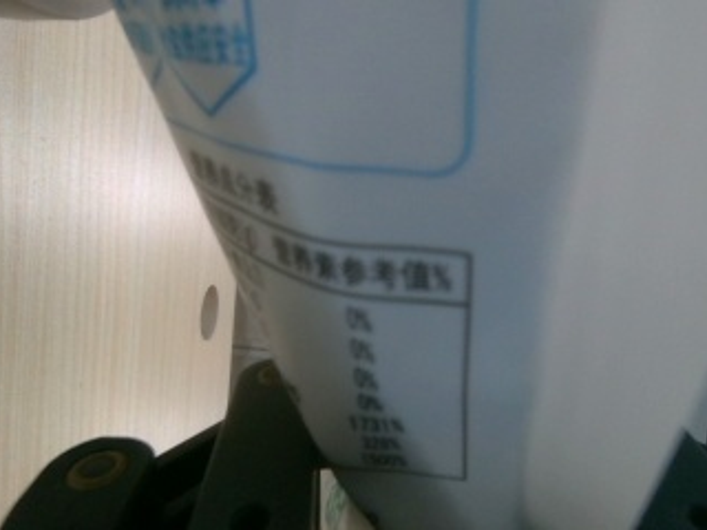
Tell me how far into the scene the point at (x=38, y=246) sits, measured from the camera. 197mm.
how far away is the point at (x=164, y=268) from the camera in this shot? 324mm.
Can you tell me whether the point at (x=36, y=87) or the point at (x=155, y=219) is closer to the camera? The point at (x=36, y=87).
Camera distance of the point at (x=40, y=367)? 206mm.
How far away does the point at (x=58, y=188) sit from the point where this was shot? 206mm.
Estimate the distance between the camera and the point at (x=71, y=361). 227mm.
